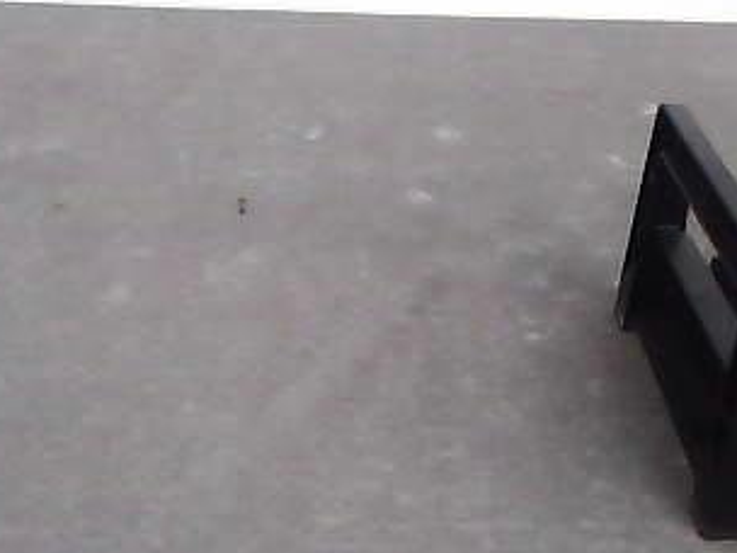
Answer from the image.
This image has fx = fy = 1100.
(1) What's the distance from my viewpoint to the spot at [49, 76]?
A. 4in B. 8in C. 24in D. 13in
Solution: C
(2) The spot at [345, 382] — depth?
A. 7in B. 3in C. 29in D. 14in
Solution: D
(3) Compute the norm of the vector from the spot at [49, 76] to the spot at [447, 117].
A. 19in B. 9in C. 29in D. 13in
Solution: B
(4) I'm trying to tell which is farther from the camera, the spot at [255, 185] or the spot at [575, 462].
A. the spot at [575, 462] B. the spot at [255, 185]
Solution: B
